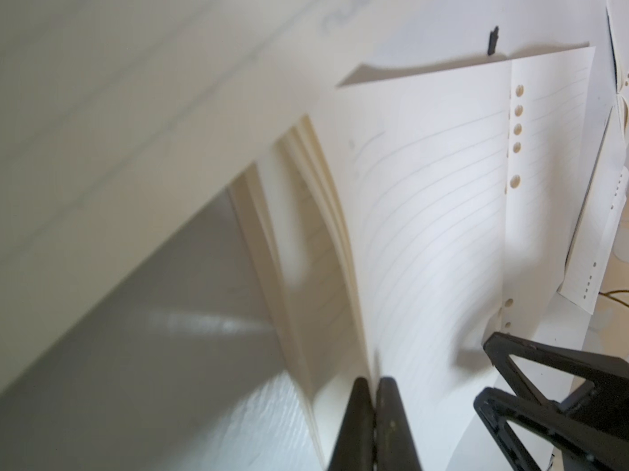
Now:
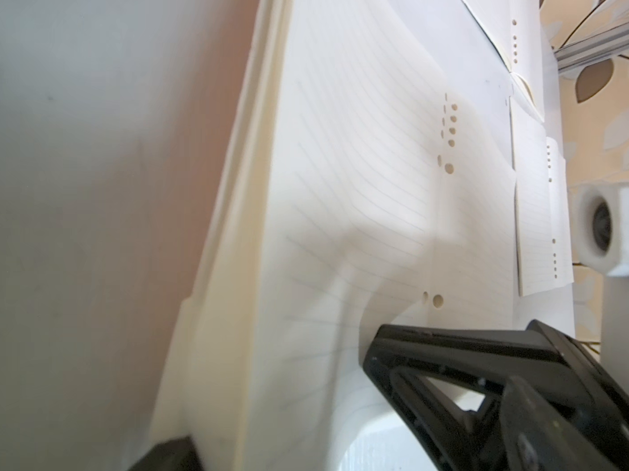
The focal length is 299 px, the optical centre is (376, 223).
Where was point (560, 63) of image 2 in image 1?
out of view
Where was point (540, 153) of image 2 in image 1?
[612, 179]
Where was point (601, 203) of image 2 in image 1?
moved
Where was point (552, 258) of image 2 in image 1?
[588, 280]
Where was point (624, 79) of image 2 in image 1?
out of view
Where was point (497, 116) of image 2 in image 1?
[594, 133]
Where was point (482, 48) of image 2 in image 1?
[605, 64]
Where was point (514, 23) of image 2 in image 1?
out of view
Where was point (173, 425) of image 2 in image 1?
moved
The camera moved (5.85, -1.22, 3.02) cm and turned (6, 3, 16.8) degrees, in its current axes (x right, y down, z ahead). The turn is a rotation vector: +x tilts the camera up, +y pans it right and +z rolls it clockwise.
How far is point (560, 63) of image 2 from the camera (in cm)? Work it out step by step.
In image 1: out of view, so can't triangulate
Depth by eye ≈ 62.4 cm
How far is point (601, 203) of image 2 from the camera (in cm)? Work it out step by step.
In image 1: it moved, so can't triangulate
Depth by eye ≈ 10.7 cm
